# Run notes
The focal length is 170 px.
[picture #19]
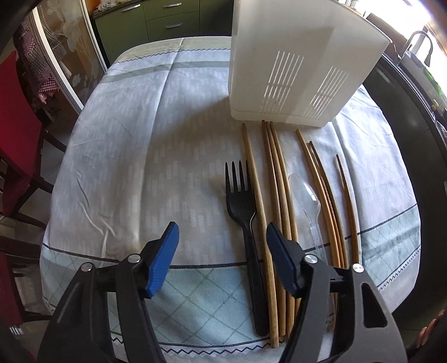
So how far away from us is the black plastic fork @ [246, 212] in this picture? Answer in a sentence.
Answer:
That's 0.147 m.
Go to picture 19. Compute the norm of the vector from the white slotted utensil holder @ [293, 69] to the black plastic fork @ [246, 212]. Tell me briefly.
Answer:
About 0.132 m, straight-line.
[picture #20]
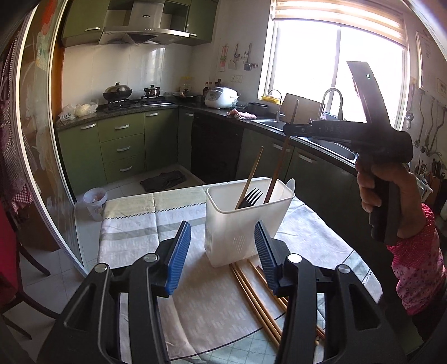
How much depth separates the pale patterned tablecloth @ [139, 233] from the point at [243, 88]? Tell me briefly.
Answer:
About 1.300 m further away.
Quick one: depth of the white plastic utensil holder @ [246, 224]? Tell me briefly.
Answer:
0.252 m or so.
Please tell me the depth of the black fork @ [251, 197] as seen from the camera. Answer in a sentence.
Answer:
It's roughly 0.283 m from the lens.
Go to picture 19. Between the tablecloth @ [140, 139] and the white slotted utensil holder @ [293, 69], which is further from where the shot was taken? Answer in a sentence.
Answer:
The tablecloth is more distant.
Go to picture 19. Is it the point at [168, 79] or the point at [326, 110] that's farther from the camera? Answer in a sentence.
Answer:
The farther one is the point at [168, 79].
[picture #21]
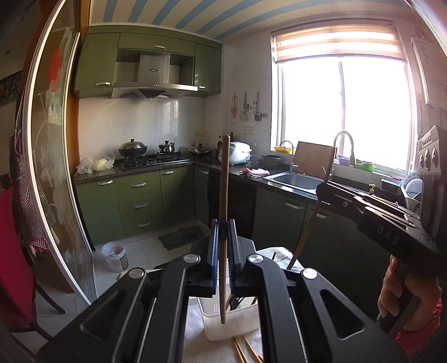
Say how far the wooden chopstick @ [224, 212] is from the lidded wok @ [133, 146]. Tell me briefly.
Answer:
About 1.726 m, straight-line.
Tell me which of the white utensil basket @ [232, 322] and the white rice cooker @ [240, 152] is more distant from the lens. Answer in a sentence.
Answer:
It would be the white rice cooker.
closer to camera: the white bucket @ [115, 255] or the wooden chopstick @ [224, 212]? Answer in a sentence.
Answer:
The wooden chopstick is nearer the lens.
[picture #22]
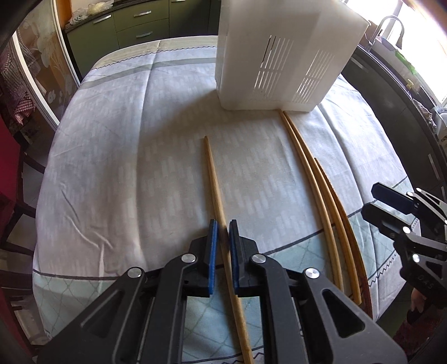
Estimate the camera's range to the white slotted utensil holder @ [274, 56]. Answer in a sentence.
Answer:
I'd say 0.115 m.
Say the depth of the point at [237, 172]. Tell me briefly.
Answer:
Around 0.149 m.
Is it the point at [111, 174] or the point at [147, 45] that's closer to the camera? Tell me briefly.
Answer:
Should be the point at [111, 174].
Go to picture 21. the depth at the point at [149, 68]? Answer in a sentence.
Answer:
The point at [149, 68] sits about 1.465 m away.
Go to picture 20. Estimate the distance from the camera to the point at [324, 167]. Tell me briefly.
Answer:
Depth: 0.829 m.
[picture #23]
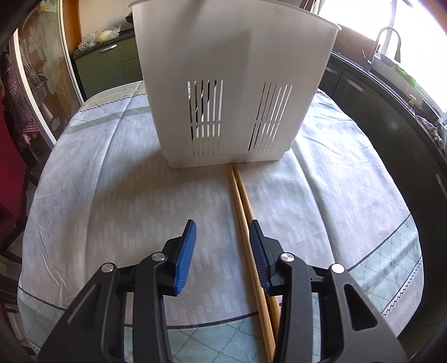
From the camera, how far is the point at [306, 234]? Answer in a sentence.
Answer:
The point at [306, 234] sits about 0.142 m away.
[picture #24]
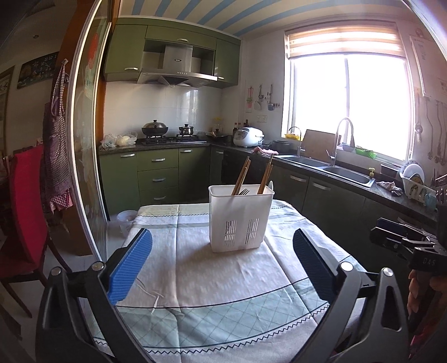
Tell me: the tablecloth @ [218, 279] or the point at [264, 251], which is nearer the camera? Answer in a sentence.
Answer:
It's the tablecloth @ [218, 279].
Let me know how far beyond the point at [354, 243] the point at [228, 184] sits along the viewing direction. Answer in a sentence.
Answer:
The gap is 1.026 m.
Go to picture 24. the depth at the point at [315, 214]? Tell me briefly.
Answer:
About 0.979 m from the camera.
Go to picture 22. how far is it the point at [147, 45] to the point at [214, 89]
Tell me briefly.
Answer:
0.233 m
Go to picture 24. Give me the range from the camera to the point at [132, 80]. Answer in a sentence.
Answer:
The camera is 1.650 m from the point at [132, 80].
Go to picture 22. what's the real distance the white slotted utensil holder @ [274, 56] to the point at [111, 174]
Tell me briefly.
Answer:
Best guess: 0.180 m.
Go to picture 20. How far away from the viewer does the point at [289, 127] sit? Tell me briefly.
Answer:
Approximately 0.224 m.
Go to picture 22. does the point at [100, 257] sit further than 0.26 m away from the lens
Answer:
no
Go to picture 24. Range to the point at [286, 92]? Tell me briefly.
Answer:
Roughly 1.645 m from the viewpoint.
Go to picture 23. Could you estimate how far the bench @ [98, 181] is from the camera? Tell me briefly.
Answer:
Maybe 0.158 m.
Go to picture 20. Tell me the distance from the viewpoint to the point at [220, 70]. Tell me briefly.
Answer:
Around 1.751 m.
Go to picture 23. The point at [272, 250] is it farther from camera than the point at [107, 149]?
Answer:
no
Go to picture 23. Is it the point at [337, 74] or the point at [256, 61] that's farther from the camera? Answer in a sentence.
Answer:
That would be the point at [337, 74].
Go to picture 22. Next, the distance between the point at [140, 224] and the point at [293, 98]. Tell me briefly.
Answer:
Approximately 0.201 m.
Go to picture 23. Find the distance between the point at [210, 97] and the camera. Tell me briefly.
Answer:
Depth: 0.109 m.
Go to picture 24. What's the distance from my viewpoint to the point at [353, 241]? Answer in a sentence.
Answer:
The camera is 0.744 m from the point at [353, 241].
